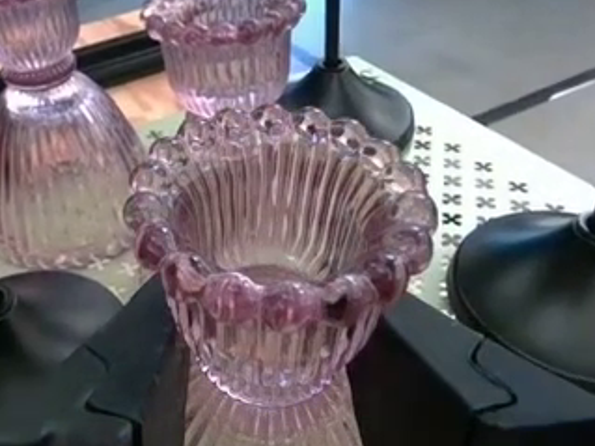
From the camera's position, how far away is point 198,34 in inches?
5.13

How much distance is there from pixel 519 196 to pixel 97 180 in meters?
0.147

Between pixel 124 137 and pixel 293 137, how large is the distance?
122 mm

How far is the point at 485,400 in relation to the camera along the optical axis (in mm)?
66

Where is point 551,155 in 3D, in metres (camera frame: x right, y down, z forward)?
(0.770, -0.210, 1.969)

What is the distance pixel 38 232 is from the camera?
0.193 metres

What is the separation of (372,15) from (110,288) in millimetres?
2869

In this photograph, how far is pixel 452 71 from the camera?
2404mm

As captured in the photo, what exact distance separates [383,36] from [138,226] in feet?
8.989

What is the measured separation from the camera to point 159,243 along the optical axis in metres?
0.078

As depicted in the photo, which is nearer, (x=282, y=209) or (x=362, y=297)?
(x=362, y=297)

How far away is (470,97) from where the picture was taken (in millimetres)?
2251

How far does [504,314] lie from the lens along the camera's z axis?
17.0 cm

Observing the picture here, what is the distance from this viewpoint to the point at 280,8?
0.137 m

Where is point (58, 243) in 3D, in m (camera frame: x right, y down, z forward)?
(-0.080, 0.007, 0.196)

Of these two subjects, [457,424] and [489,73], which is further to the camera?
[489,73]

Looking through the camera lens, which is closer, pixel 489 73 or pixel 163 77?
pixel 163 77
